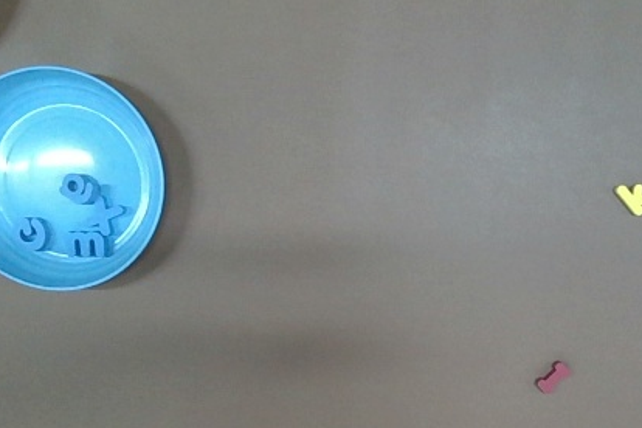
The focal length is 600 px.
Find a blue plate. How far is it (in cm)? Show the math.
Location: (53, 179)
Edges: (53, 67), (53, 289)
Apparent size = 289 - 67 = 222 px
True size ~ 19.7 cm
Distance = focal length * true size / apparent size = 600 * 19.7 / 222 = 53.2 cm
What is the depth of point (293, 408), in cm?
57.9
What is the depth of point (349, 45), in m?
0.54
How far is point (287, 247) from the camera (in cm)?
56.1
